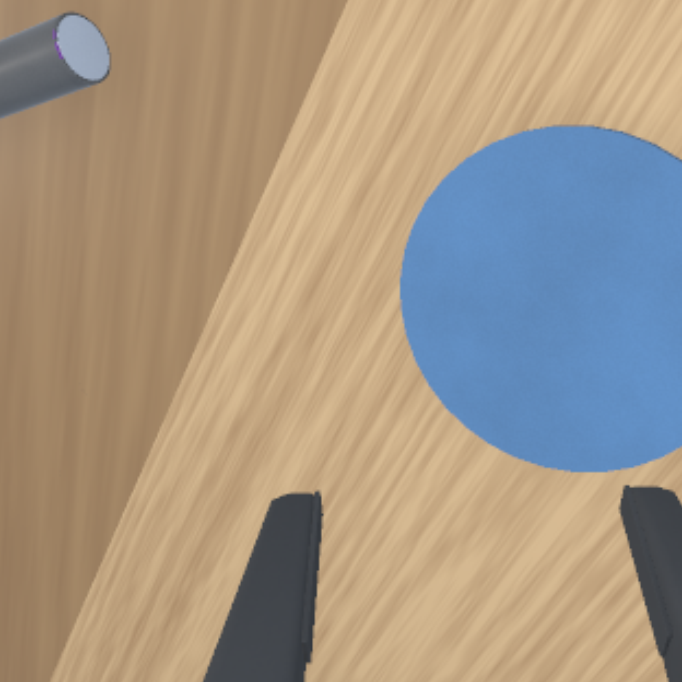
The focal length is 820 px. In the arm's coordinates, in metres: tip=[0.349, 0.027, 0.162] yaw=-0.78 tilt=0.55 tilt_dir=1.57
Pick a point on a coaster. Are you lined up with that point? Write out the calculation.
Coaster: pixel (580, 298)
Going straight down, the gripper lands at: (587, 328)
Gap right in the image ≈ -0.002 m
Gap up in the image ≈ 0.008 m
Image right, in the arm's axes = (cos(yaw), sin(yaw)) = (cos(-0.78), sin(-0.78)) = (0.711, -0.703)
Image up, in the arm's axes = (-sin(yaw), cos(yaw)) = (0.703, 0.711)
Move = gap right × image right + gap up × image up = -0.002 × (0.711, -0.703) + 0.008 × (0.703, 0.711) = (0.004, 0.007) m
Goal = tip + move = (0.349, 0.027) + (0.004, 0.007) = (0.353, 0.034) m
Distance to move = √(0.004² + 0.007²) = 0.008 m
Lined up (within 0.02 m)? 0.008 < 0.02, so yes
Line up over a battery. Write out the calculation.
Battery: pixel (7, 77)
Going straight down, the gripper lands at: (587, 328)
Gap right in the image ≈ -0.169 m
Gap up in the image ≈ 0.063 m
Image right, in the arm's axes = (cos(yaw), sin(yaw)) = (cos(-0.78), sin(-0.78)) = (0.711, -0.703)
Image up, in the arm's axes = (-sin(yaw), cos(yaw)) = (0.703, 0.711)
Move = gap right × image right + gap up × image up = -0.169 × (0.711, -0.703) + 0.063 × (0.703, 0.711) = (-0.076, 0.164) m
Goal = tip + move = (0.349, 0.027) + (-0.076, 0.164) = (0.273, 0.191) m
Distance to move = √((-0.076)² + 0.164²) = 0.181 m
Lined up before the move (within 0.02 m)? 0.181 ≥ 0.02, so no
